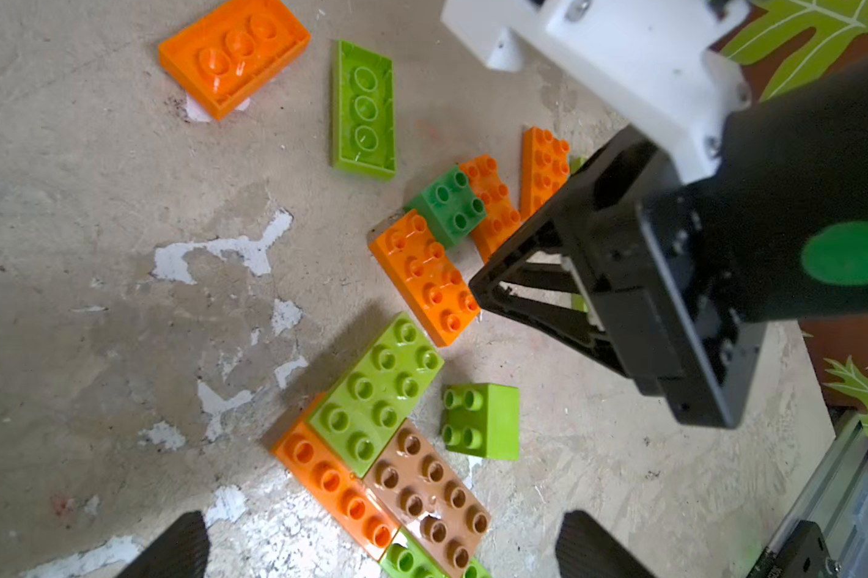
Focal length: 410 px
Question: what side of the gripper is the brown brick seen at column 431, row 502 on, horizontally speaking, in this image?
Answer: Right.

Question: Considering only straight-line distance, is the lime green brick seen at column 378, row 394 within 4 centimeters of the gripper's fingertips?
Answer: No.

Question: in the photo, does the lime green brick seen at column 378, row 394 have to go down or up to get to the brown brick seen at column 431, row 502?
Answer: Down.

